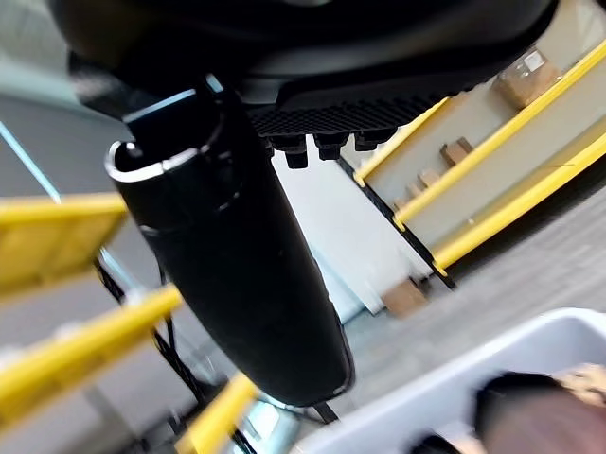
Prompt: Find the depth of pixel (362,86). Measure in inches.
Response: Roughly 2.1 inches.

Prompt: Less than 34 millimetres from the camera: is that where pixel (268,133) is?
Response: No.

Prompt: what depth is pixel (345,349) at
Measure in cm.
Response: Roughly 7.8 centimetres.

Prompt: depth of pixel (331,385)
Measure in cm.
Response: Roughly 7.8 centimetres.

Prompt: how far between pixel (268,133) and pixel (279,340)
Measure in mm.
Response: Roughly 51 millimetres.

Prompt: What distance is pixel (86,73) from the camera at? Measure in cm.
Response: Roughly 4.5 centimetres.

